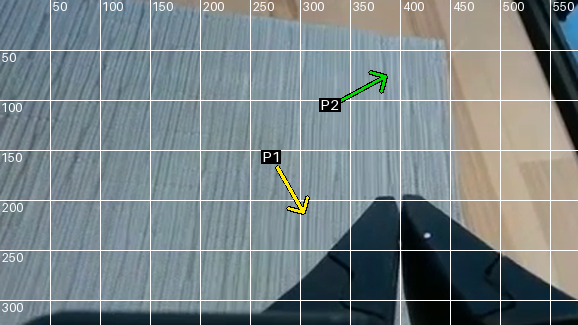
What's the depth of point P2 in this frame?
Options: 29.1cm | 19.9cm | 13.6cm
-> 29.1cm
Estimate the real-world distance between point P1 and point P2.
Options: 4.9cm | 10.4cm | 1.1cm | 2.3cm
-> 10.4cm
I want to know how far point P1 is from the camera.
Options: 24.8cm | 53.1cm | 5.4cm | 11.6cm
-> 24.8cm
